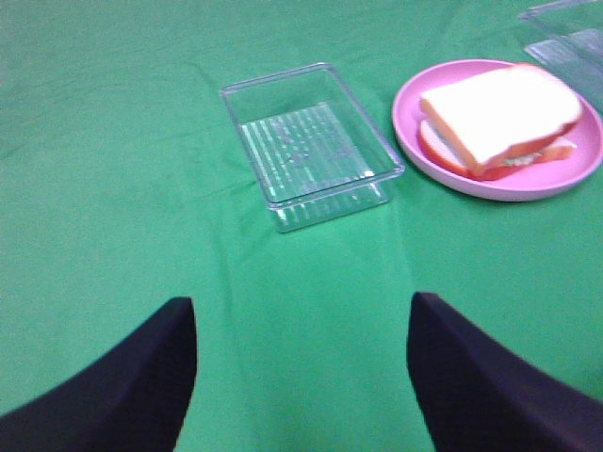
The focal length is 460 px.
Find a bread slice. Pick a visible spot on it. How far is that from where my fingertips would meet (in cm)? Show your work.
Where the fingertips would meet: pixel (299, 327), depth ≈ 12.1 cm
Bread slice: pixel (499, 115), depth ≈ 47.1 cm
Forward = object depth - fingertip depth = 47.1 - 12.1 = 35.0 cm
Right of the fingertips ≈ 20.1 cm
Down from the fingertips ≈ -12.2 cm
Straight-line distance = √(forward² + right² + down²) = √(35.0² + 20.1² + (-12.2)²) = 42.2 cm
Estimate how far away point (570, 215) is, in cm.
44.4
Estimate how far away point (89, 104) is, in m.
0.590
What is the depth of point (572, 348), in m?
0.362
